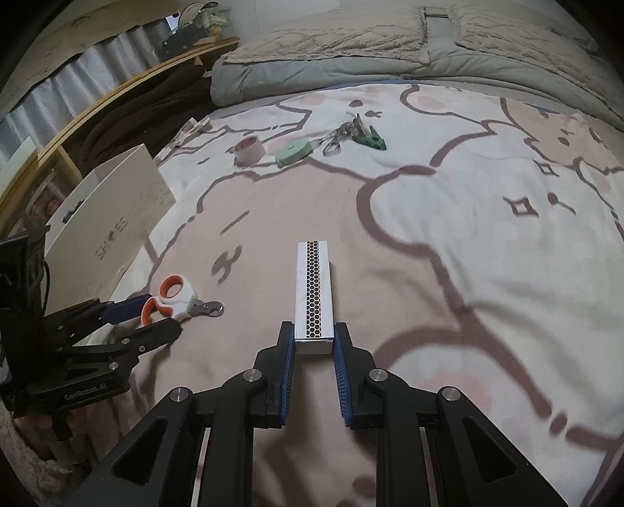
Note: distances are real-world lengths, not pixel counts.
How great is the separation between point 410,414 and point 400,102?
0.403 meters

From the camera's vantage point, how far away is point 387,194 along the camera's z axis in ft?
0.609

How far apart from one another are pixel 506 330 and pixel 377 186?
0.153 metres

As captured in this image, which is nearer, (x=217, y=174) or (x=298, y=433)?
(x=298, y=433)

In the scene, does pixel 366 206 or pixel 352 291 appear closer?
pixel 352 291

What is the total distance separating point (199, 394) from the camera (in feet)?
0.232

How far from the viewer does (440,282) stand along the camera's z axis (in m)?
0.127

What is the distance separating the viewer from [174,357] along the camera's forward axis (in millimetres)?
147

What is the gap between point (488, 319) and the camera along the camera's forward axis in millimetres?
104

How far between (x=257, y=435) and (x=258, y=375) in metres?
0.057

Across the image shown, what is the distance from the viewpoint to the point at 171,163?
435 mm

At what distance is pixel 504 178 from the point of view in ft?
0.522

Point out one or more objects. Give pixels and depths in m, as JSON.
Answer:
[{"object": "matchbox", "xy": [315, 291], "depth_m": 0.125}]

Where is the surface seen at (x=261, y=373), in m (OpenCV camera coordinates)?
(-0.018, 0.037, 0.077)

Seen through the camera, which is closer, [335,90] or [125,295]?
[125,295]

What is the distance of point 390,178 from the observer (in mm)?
198

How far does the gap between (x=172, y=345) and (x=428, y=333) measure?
175mm

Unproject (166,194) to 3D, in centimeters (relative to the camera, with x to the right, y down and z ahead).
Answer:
(-22.4, -11.4, 30.5)
